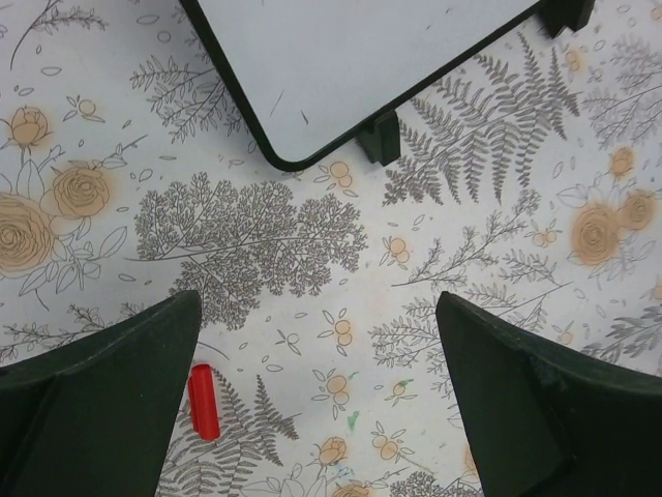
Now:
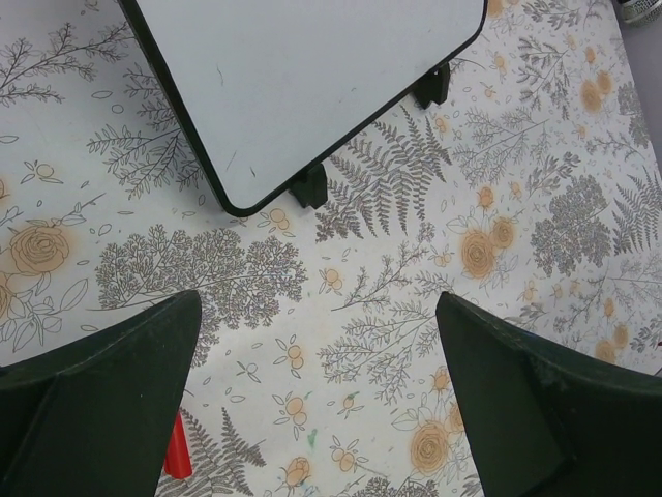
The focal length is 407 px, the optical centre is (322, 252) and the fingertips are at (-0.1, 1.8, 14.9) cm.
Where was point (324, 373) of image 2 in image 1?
[374, 354]
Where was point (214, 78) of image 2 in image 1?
out of view
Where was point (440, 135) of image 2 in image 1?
[569, 74]
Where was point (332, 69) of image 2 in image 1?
out of view
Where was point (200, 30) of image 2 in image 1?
out of view
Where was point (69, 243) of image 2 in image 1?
[110, 188]
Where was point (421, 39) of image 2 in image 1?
out of view
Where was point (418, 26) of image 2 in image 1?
out of view
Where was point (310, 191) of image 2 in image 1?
[378, 143]
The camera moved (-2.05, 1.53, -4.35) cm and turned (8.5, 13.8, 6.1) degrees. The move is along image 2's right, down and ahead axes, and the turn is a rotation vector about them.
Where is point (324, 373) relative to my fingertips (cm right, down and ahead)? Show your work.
Same point in image 1: (374, 354)
Lens distortion: small
Corrected for the turn = (374, 354) rotated by (-8.5, -13.8, -6.1) degrees = (290, 419)
Shift in y = 419 - 373 = 46 px
Pixels from centre = 419 - 252 = 167 px
Depth = (focal length * move down - pixels from centre * move ahead) / shift = (407 * 1.53 - 167 * (-4.35)) / 46 = (622.71 - (-726.45)) / 46 = 1349.16 / 46 = 29.3 cm
Right of the camera = (x - centre x) * depth / focal length = (324 - 322) * 29.3 / 407 = 0.1 cm
Down from the camera = (y - centre y) * depth / focal length = (373 - 252) * 29.3 / 407 = 8.7 cm
Offset = (right, down, depth) - fingertips = (0.1, 8.7, 29.3) - (-0.1, 1.8, 14.9) = (0.2, 6.9, 14.4) cm
Would the fingertips close on that exact spot? no
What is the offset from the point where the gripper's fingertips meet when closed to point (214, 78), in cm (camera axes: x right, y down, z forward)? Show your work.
Same point in image 1: out of view, so can't triangulate
Depth by eye ~ 19.8 cm
Right of the camera = (x - centre x) * depth / focal length = (214 - 322) * 19.8 / 407 = -5.3 cm
Down from the camera = (y - centre y) * depth / focal length = (78 - 252) * 19.8 / 407 = -8.5 cm
Offset = (right, down, depth) - fingertips = (-5.3, -8.5, 19.8) - (-0.1, 1.8, 14.9) = (-5.2, -10.3, 4.9) cm
Would the fingertips close on that exact spot? no
